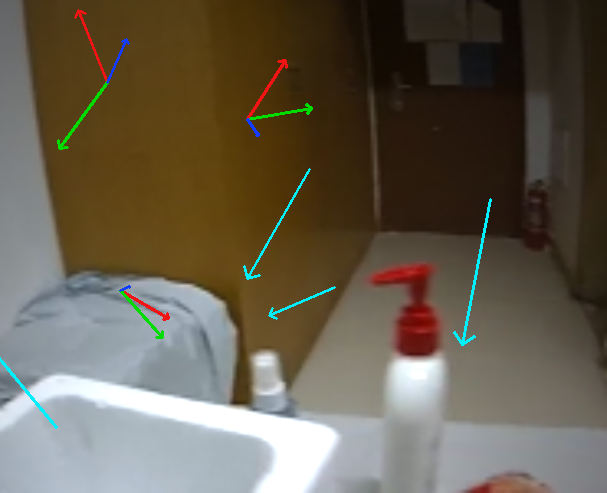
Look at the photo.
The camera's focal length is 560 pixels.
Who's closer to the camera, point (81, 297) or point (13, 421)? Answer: point (13, 421)
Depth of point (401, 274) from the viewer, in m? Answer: 0.31m
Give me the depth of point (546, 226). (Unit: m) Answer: 3.38m
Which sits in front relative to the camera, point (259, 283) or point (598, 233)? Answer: point (259, 283)
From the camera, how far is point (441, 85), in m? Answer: 3.53m
